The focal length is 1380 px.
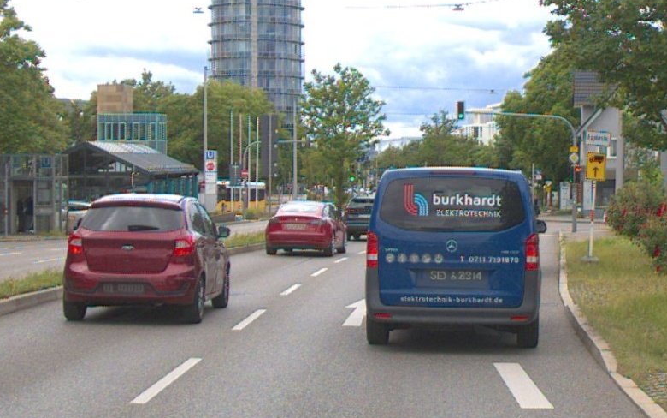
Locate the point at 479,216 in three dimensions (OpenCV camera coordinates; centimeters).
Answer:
(147, 7, 1384)

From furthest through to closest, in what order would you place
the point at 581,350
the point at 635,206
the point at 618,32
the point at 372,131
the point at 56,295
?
the point at 372,131
the point at 635,206
the point at 618,32
the point at 56,295
the point at 581,350

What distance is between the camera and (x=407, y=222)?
1396cm

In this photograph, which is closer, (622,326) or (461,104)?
(622,326)

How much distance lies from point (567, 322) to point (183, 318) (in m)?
5.16

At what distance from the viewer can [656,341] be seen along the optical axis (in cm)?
1451

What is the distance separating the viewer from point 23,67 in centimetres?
6741

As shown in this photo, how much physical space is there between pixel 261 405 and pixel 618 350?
14.4ft

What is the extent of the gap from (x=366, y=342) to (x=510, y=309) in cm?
222

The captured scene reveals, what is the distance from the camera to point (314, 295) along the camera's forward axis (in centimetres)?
2288

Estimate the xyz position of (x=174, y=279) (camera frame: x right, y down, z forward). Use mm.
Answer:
(-1831, 772, 16147)

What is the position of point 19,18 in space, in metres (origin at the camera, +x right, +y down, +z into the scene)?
(-14.41, -8.33, 64.50)

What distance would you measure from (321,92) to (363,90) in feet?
6.59

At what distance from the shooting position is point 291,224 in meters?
36.7

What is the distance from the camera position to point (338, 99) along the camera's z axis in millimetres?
64612

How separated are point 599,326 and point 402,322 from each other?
299 centimetres

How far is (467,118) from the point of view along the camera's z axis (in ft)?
231

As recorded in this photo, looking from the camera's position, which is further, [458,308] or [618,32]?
[618,32]

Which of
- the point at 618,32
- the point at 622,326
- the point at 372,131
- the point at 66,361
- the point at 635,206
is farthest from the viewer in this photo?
the point at 372,131

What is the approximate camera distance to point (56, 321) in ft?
56.6

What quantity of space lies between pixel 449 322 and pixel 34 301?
7179mm

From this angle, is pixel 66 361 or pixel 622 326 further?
pixel 622 326

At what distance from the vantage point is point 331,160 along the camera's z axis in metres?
64.0
